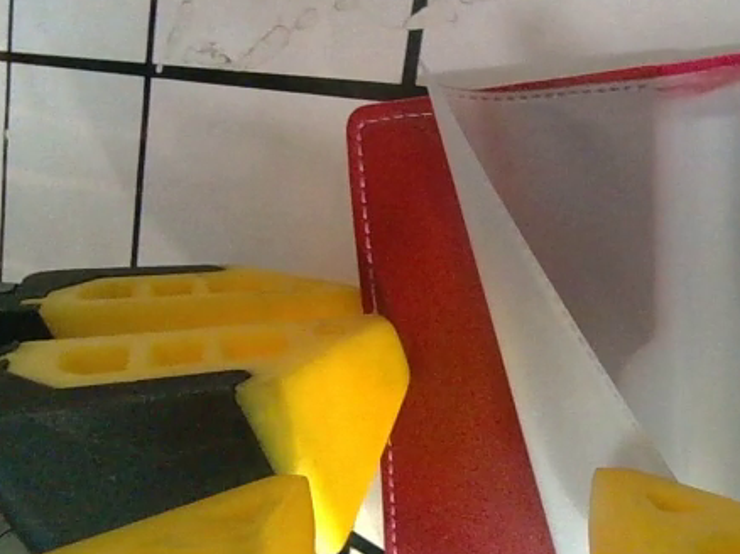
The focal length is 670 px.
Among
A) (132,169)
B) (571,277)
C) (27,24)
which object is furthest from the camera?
(27,24)

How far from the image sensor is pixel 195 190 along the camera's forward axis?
18.8 centimetres

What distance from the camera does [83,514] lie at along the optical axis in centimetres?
9.4

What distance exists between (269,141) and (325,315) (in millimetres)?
53

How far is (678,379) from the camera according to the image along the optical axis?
0.333ft

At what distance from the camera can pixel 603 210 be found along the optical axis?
0.351ft

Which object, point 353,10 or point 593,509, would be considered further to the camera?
point 353,10

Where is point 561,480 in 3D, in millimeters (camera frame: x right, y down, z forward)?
(30, 32, 103)

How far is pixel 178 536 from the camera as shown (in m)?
0.08

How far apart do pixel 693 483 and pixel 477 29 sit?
3.46 inches

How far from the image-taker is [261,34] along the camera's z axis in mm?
165

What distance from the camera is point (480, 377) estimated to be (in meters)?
0.12

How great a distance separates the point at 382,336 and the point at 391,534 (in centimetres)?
4.4

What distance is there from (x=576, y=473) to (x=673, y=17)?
7.2 centimetres

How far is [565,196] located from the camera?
0.363 feet

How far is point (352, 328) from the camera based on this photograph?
0.400 ft

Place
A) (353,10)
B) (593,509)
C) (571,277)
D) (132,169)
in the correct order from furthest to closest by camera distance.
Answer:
1. (132,169)
2. (353,10)
3. (571,277)
4. (593,509)

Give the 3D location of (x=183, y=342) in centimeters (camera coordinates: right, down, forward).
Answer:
(-3.0, 1.1, 11.3)

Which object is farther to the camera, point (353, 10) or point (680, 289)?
point (353, 10)

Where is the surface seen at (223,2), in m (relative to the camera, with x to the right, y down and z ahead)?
(-0.038, -0.071, 0.175)

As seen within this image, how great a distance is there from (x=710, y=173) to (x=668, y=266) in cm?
1.6

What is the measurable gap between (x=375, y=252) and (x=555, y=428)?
4.8 centimetres

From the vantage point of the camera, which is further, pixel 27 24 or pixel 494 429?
pixel 27 24
